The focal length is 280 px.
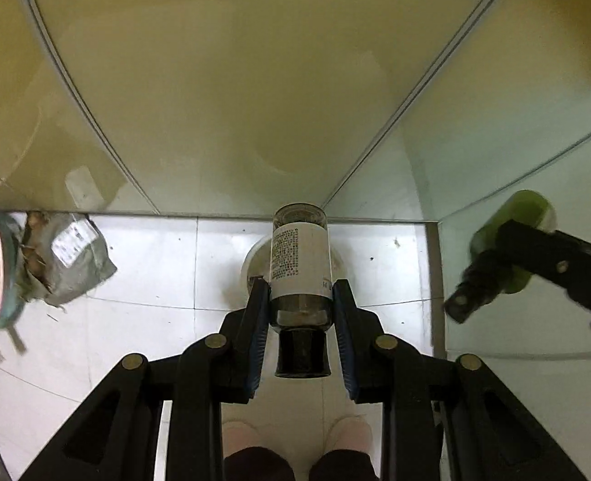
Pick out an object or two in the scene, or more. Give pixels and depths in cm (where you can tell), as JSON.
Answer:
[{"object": "small dark bottle", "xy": [300, 253], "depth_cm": 11.7}, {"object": "crumpled grey bag", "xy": [69, 262], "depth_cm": 48.2}, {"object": "green bottle", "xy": [525, 207]}, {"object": "pink-rimmed bin", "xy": [1, 271]}]

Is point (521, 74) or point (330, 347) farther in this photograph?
point (521, 74)

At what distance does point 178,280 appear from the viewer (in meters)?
0.570

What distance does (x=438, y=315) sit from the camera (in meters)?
0.665

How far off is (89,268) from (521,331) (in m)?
0.916

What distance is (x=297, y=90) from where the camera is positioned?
0.813 ft

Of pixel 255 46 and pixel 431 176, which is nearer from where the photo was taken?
pixel 255 46

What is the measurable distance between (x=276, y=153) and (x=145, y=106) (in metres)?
0.187

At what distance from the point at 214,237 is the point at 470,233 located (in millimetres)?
583

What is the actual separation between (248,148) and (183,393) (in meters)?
0.340

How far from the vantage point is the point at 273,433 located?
52.9 centimetres

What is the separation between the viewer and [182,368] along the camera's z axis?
67 millimetres

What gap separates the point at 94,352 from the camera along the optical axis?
19.24 inches

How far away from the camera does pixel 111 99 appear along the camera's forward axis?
229 millimetres

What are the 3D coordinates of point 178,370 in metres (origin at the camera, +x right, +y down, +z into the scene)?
(-0.032, 0.036, 0.066)

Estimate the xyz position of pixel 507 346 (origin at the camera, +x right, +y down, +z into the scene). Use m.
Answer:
(0.424, 0.225, 0.418)

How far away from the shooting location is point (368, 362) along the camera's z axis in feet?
0.245

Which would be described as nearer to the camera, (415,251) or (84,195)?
(84,195)
